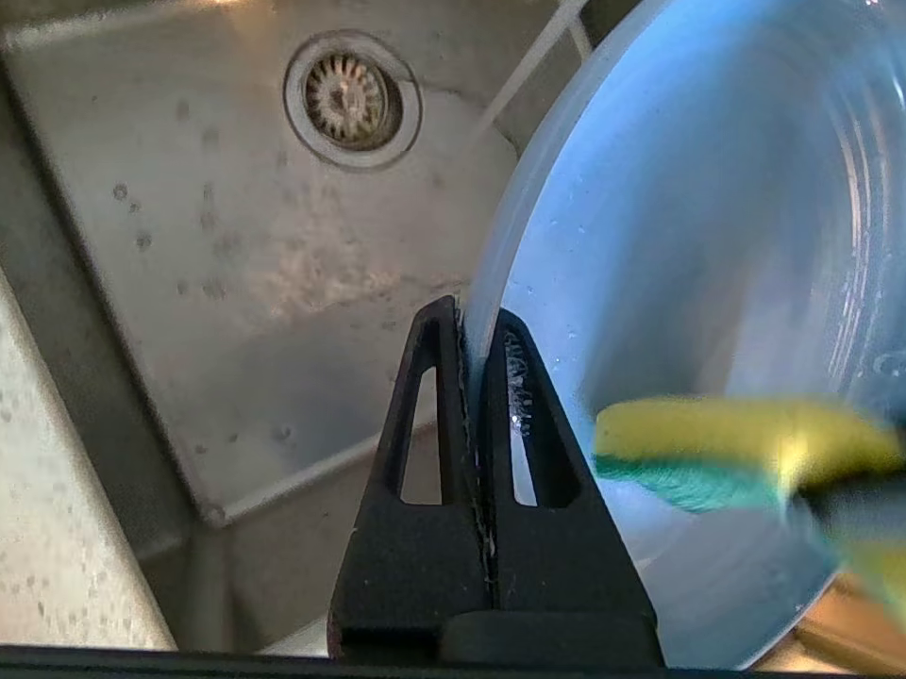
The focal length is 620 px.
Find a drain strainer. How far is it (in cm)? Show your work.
Location: (351, 97)
Edge pixels: (294, 57), (411, 145)
Apparent span = √((411 - 294)² + (145 - 57)²) = 146 px
Physical span ≈ 11.8 cm
Distance = focal length · physical span / apparent span = 620 · 11.8 / 146 = 50.1 cm
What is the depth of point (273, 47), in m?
0.490
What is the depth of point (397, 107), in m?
0.526
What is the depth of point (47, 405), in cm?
23.6
